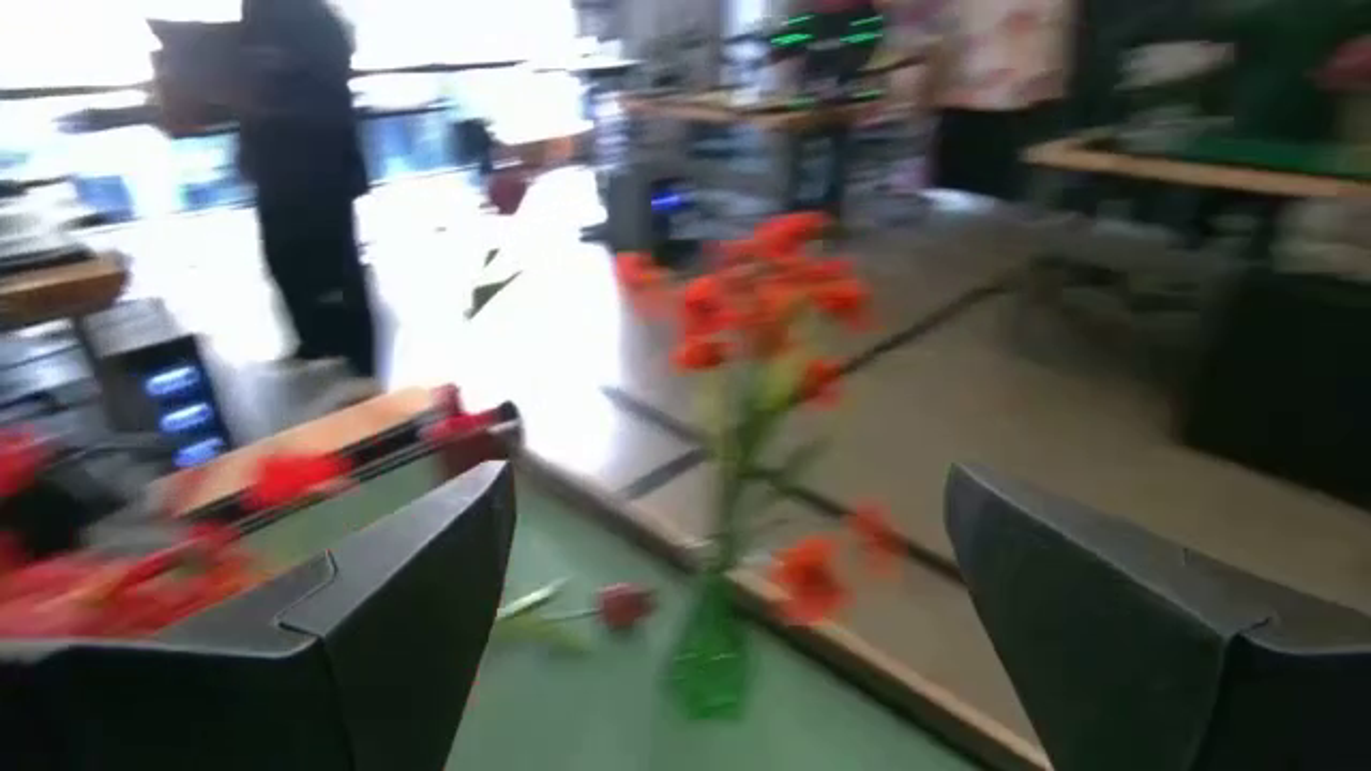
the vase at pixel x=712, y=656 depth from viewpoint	0.472 m
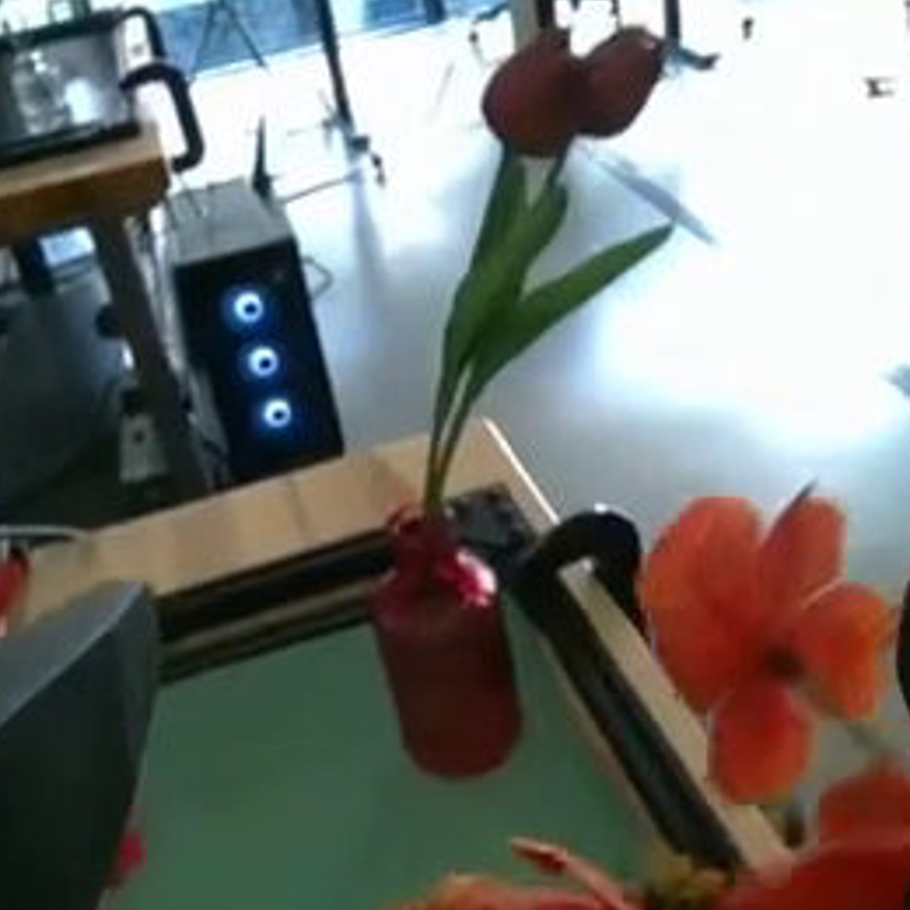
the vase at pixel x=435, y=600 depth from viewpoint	0.492 m
